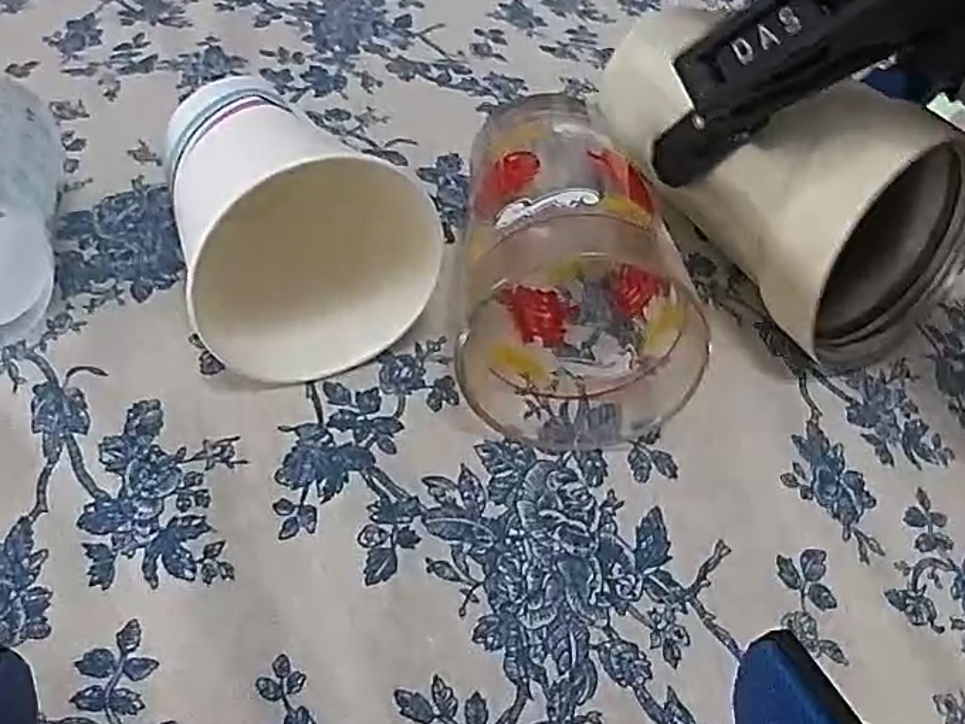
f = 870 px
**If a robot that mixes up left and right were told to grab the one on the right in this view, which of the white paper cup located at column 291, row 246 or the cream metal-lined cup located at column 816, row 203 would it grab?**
the white paper cup

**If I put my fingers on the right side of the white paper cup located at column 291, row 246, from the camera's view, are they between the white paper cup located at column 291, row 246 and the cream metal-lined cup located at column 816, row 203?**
yes

